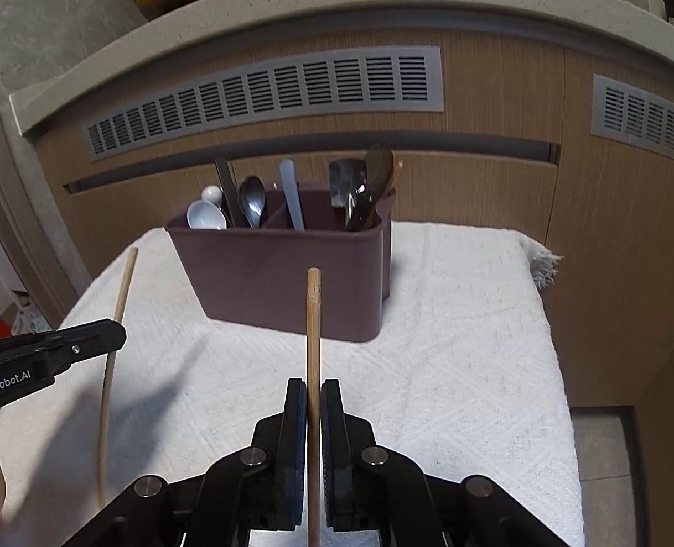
The point at (96, 158) vs the white cloth at (454, 368): how much deeper into the scene is the first?
a. 238 millimeters
b. 495 millimeters
c. 1030 millimeters
d. 114 millimeters
a
Is the point at (298, 82) more distant from the camera than 900 millimeters?
a. No
b. Yes
a
From the camera's viewpoint, is the point at (130, 174) closer in than the point at (196, 121)?
a. No
b. Yes
a
